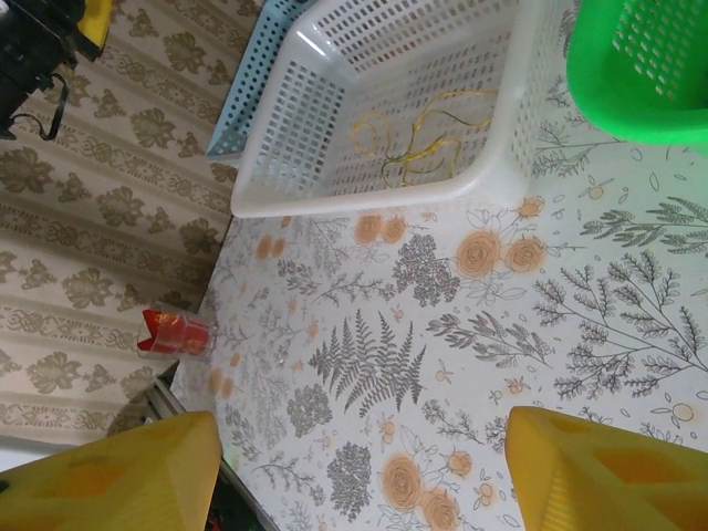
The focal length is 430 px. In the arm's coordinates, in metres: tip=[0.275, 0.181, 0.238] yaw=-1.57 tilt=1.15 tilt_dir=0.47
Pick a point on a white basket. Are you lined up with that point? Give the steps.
White basket: at (365, 194)
Spot straight below the gripper: (654, 470)
Offset right in the image ≈ -0.102 m
Offset up in the image ≈ 0.183 m
Image right, in the arm's axes = (cos(yaw), sin(yaw)) = (cos(-1.57), sin(-1.57)) = (0.001, -1.000)
Image up, in the arm's axes = (-sin(yaw), cos(yaw)) = (1.000, 0.001)
Move = offset right · image right + offset up · image up = -0.102 · (0.001, -1.000) + 0.183 · (1.000, 0.001) = (0.183, 0.102) m
Goal = tip + move = (0.275, 0.181) + (0.183, 0.102) = (0.458, 0.283) m
Distance to move = √(0.183² + 0.102²) = 0.210 m
Lined up (within 0.02 m)? 0.210 ≥ 0.02, so no
